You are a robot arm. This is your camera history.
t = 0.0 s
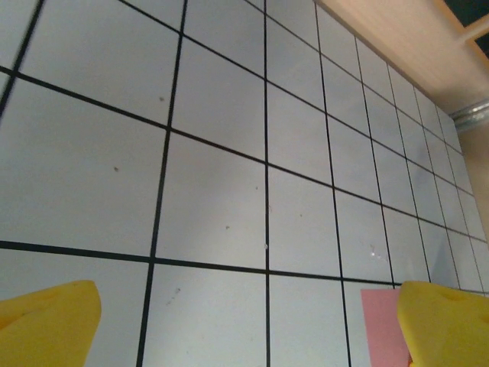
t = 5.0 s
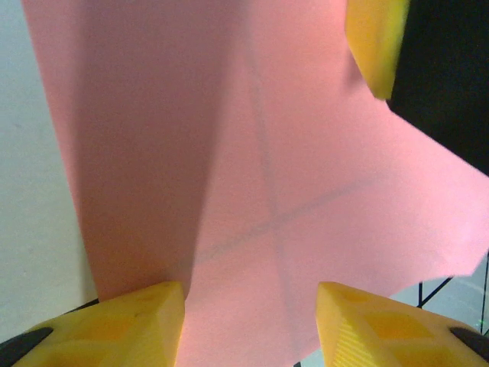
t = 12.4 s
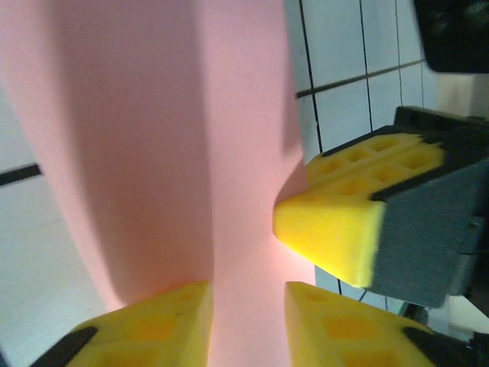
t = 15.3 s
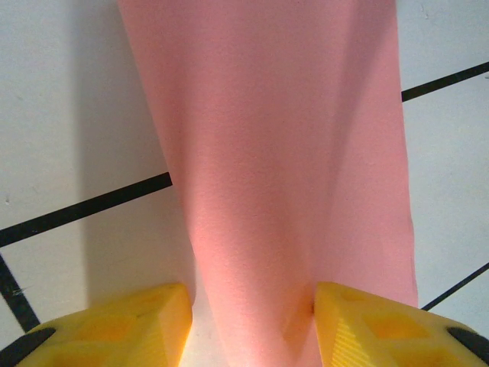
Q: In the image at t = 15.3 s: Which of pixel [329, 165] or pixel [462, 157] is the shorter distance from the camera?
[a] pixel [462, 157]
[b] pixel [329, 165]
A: [b]
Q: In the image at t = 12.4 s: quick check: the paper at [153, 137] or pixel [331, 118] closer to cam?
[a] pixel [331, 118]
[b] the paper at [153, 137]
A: [b]
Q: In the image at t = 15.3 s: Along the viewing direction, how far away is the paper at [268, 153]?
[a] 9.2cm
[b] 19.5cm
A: [a]
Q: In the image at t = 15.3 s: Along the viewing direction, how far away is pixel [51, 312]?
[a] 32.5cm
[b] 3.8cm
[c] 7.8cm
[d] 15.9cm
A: [c]
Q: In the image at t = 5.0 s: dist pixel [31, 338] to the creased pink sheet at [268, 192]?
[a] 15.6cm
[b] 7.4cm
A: [b]
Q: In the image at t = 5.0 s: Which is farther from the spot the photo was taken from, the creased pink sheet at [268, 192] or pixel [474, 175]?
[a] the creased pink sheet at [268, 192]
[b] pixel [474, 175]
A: [b]
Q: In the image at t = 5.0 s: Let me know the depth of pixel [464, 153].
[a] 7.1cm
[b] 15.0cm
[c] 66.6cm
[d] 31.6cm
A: [a]
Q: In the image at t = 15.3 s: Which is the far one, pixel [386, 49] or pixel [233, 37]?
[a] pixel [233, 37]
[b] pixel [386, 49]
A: [b]
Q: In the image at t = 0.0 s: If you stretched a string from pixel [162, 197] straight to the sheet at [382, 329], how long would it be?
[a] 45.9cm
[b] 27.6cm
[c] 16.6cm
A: [b]
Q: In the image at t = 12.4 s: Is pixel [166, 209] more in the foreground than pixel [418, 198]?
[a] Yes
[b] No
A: [b]
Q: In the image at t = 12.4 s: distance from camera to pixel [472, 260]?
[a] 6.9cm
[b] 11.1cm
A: [b]
